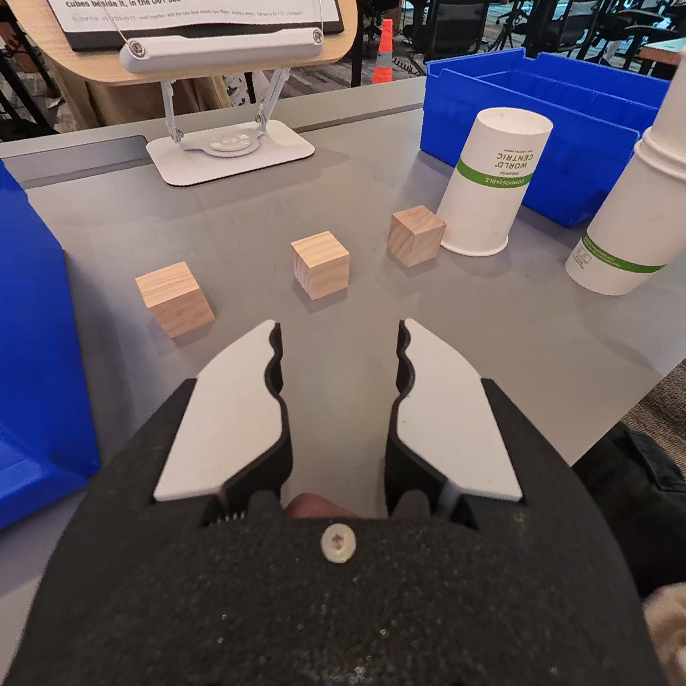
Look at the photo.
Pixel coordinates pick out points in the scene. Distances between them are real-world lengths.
distance from pixel (234, 457) to pixel (119, 75) is roughly 40 cm
In camera coordinates, pixel (256, 268) has a depth of 29 cm.
The distance between the lens and pixel (234, 457) is 7 cm.
